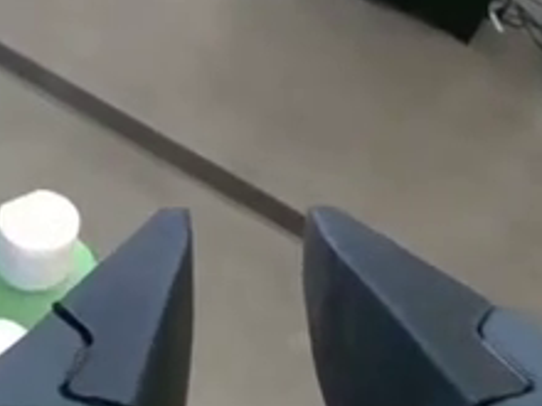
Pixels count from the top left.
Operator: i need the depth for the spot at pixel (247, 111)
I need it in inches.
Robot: It's roughly 80.9 in from the lens.
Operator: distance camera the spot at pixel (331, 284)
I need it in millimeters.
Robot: Close to 100 mm.
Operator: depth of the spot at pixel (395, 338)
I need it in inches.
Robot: Close to 3.2 in.
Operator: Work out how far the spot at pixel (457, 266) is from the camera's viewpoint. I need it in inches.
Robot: Roughly 74.2 in.
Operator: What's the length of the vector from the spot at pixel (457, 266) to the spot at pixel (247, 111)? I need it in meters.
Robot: It comes to 0.628 m.
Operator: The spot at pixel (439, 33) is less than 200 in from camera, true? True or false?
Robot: True
